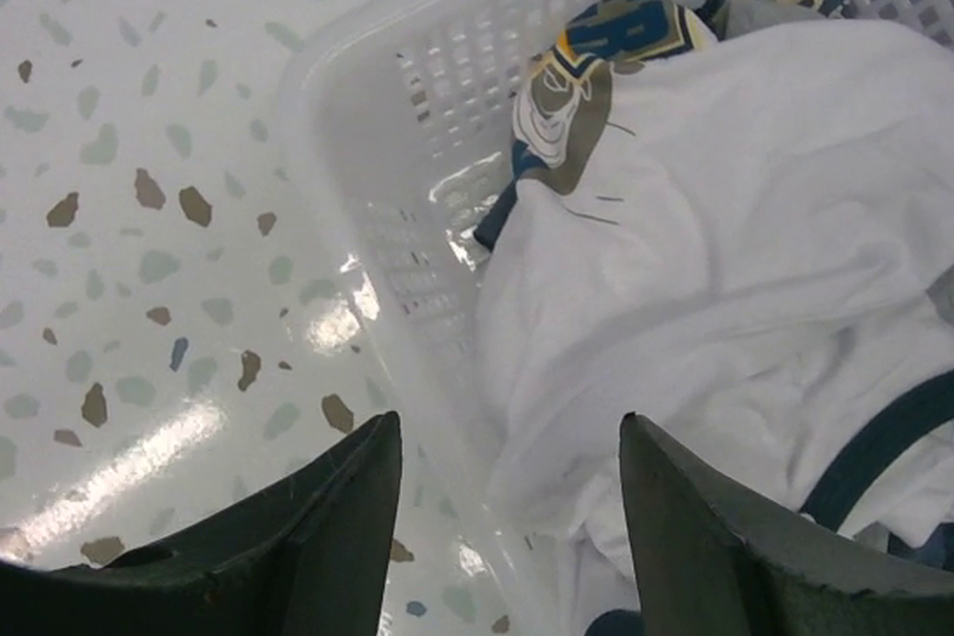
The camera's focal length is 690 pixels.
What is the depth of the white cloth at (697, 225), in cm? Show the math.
Physical size ≈ 14.7 cm
Edges: (609, 116), (861, 428)
Size in the image = √((861 - 609)² + (428 - 116)²) = 401 px
Depth = focal length × physical size / size in the image = 690 × 14.7 / 401 = 25.3 cm
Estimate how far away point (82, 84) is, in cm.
31.9
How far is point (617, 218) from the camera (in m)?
0.248
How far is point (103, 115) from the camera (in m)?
0.320
